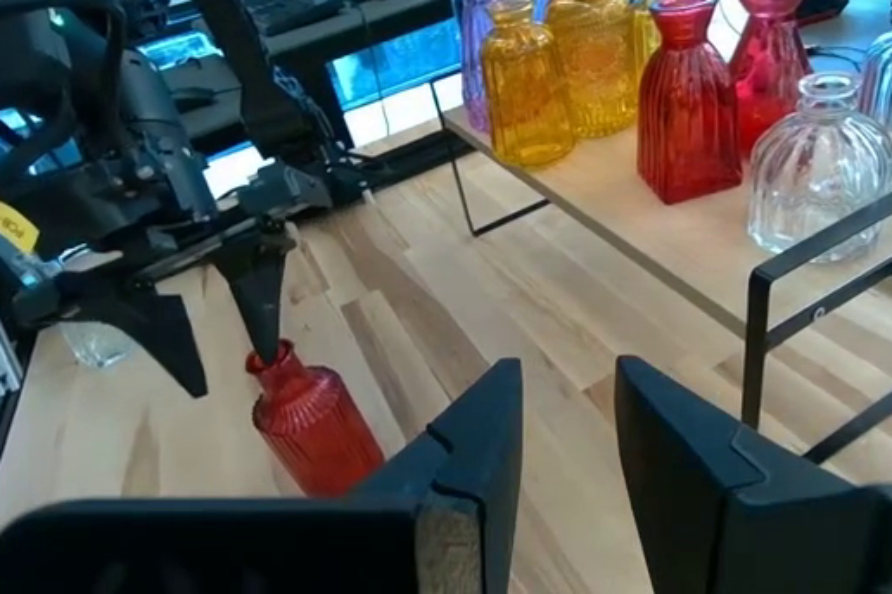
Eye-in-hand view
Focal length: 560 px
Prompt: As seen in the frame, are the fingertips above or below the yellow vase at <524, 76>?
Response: Below.

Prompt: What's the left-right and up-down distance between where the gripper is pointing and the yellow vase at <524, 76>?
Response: Left by 0.5 centimeters, up by 5.5 centimeters.

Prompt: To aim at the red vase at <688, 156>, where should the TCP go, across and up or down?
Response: Right by 9.2 centimeters, up by 1.0 centimeters.

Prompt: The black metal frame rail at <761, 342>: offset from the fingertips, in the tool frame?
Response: Right by 10.0 centimeters, down by 5.7 centimeters, forward by 13.2 centimeters.

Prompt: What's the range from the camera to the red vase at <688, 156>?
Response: 33.6 centimeters.

